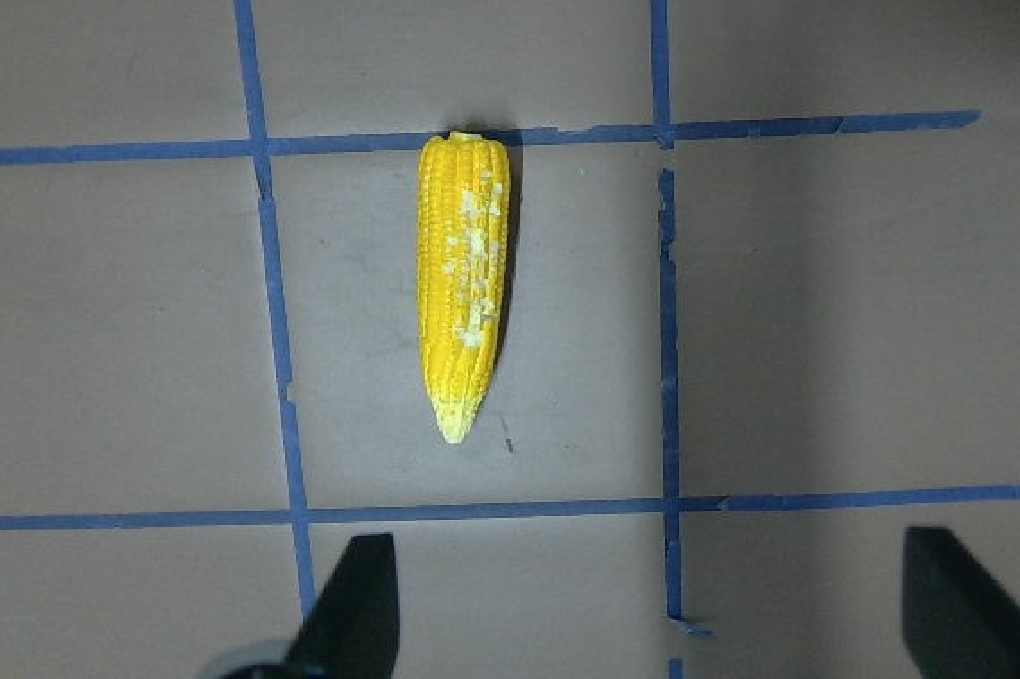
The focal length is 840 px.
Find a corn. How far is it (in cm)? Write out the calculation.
Pixel: (463, 169)
Opposite edges: (453, 441), (466, 135)
Apparent size = √((466 − 453)² + (441 − 135)²) = 306 px
Actual size ≈ 17.8 cm
Depth = focal length × actual size / apparent size = 840 × 17.8 / 306 = 48.9 cm
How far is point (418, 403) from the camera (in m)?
0.521
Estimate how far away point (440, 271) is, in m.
0.460
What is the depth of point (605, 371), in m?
0.516
